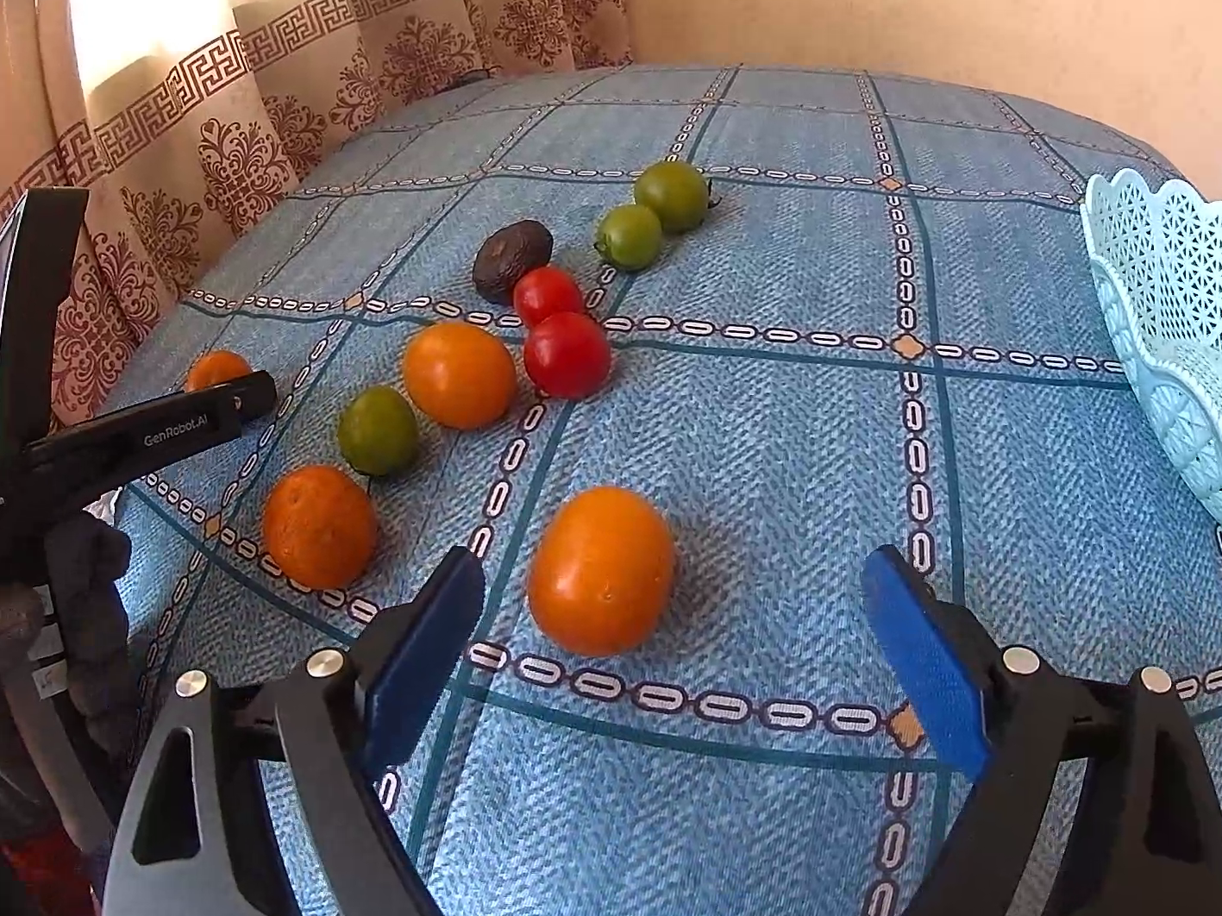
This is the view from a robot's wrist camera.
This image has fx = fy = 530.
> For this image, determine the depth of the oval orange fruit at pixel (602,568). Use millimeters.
109 mm
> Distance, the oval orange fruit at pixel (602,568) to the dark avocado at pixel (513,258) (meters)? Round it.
0.14 m
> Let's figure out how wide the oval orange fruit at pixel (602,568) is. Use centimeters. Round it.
3 cm
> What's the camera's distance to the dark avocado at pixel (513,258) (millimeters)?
202 mm
